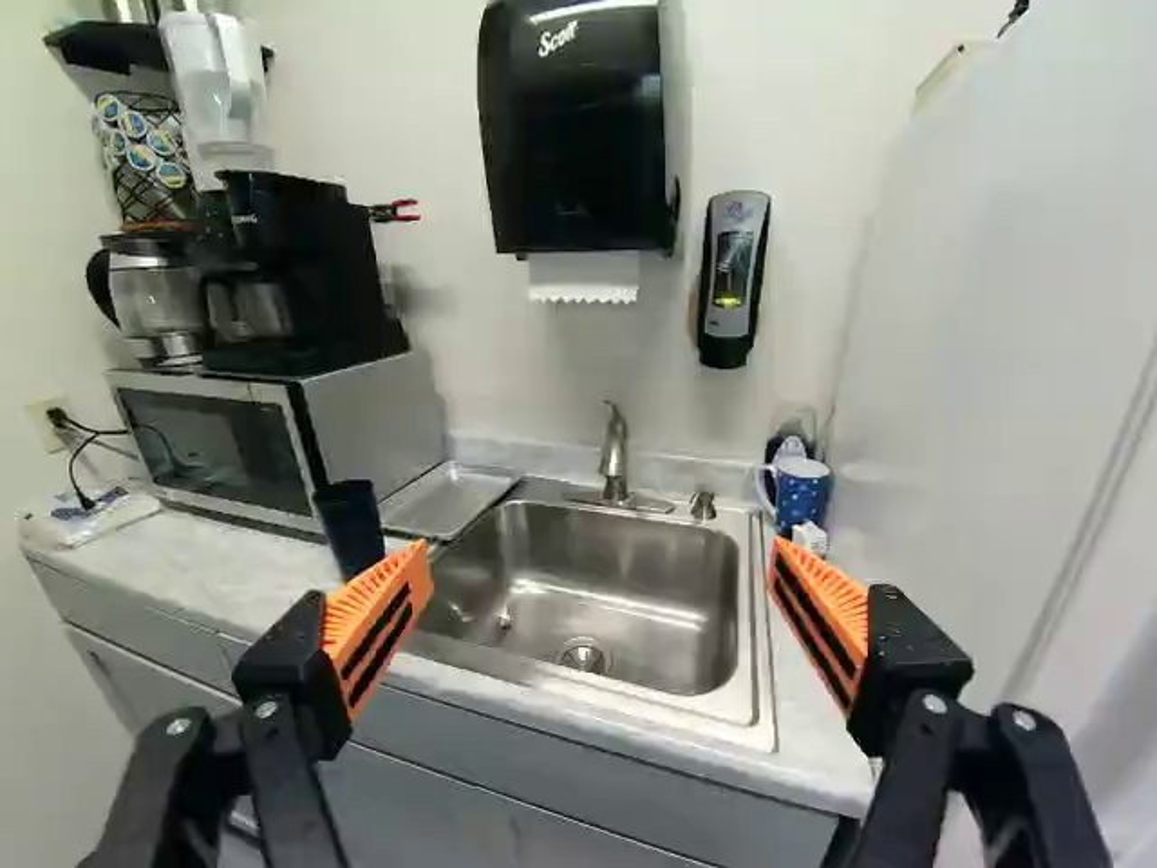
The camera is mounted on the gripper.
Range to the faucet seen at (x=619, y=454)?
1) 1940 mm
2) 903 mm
2
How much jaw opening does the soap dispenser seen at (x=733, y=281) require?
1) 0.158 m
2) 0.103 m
2
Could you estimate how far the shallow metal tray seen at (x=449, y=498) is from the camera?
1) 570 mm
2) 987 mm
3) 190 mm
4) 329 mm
2
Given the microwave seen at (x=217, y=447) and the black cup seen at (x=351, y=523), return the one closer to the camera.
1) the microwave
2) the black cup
2
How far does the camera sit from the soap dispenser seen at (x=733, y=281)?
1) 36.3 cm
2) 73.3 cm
2
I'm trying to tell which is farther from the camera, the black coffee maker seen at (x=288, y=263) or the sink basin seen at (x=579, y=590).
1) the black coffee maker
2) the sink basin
2
